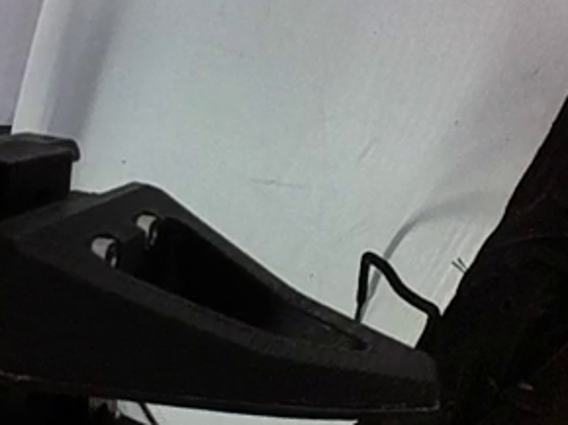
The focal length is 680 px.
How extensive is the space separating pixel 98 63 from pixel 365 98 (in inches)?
10.47

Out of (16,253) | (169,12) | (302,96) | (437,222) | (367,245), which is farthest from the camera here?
(169,12)

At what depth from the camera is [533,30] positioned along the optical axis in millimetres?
238

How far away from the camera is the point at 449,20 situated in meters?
0.265

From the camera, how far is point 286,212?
34.5 centimetres

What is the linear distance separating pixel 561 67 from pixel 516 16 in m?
0.028

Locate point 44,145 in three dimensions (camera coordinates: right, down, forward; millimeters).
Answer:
(-53, -14, 141)

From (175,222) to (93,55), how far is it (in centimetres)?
39.6

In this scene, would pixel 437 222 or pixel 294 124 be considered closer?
pixel 437 222

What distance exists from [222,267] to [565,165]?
0.305ft

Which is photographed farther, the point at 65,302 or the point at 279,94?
the point at 279,94

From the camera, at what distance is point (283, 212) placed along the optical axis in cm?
34.8

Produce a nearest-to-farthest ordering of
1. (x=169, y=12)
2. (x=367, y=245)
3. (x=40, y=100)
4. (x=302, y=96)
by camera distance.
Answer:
1. (x=367, y=245)
2. (x=302, y=96)
3. (x=169, y=12)
4. (x=40, y=100)

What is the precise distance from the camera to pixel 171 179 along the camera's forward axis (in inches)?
16.68

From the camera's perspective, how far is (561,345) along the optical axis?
0.152m

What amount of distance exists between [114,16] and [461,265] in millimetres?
327

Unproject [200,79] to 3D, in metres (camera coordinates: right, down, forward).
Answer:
(-0.050, -0.079, 0.395)

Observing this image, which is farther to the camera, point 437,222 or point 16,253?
point 437,222

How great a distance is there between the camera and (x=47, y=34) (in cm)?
56.4

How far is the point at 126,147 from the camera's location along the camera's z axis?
1.521ft

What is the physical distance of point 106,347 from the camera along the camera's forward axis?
0.099 meters

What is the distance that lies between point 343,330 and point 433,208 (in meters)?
0.161

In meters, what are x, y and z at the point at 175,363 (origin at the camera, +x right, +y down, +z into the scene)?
(-0.017, 0.023, 0.102)
